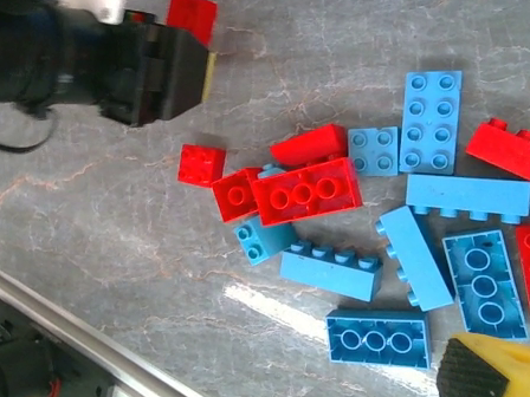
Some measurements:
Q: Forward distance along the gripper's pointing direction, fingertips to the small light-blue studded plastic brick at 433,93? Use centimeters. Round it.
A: 21 centimeters
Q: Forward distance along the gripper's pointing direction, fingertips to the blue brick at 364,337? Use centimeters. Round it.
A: 16 centimeters
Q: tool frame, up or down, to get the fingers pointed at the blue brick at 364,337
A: down
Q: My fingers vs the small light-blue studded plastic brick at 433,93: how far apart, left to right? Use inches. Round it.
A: 5 inches right
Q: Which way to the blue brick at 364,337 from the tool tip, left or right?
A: right
